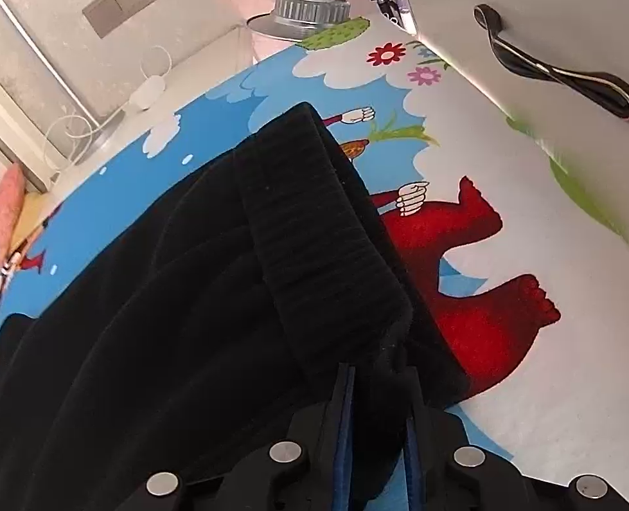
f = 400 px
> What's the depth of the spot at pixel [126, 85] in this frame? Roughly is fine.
78cm
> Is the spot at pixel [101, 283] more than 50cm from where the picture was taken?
nope
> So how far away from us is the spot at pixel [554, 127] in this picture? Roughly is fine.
17cm
